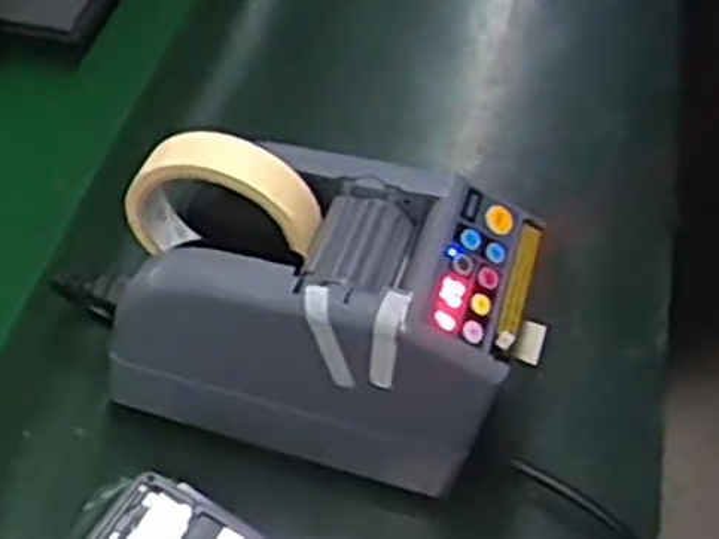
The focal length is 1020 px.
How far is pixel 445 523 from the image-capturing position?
0.554 m

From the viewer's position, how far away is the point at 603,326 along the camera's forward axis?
2.065ft

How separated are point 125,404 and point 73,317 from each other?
0.072 m

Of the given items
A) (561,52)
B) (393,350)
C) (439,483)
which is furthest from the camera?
(561,52)

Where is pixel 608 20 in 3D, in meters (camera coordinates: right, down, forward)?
(0.215, -0.215, 0.880)

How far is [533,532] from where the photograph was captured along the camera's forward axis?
1.798ft

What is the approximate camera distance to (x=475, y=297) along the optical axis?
1.554 ft

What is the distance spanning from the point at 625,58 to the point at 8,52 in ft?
1.681

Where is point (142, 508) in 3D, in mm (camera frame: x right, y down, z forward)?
(-95, 105, 446)

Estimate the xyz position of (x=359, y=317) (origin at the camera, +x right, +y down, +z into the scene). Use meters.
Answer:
(0.000, 0.022, 0.458)

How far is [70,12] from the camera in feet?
3.197

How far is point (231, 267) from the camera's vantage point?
1.573 ft

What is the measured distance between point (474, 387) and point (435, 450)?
0.193ft

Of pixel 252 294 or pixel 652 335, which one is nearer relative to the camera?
pixel 252 294

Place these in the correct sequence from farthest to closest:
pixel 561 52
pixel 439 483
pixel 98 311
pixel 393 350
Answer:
pixel 561 52
pixel 98 311
pixel 439 483
pixel 393 350

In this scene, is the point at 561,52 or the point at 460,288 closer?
the point at 460,288

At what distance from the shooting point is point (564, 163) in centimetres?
80.6

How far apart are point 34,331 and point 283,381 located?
0.574 feet

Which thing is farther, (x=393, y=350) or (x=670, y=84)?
(x=670, y=84)

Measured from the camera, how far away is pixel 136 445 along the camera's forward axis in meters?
0.576

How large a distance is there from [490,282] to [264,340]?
0.112m

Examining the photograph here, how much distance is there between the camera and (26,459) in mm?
566

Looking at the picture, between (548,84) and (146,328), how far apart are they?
1.490 feet
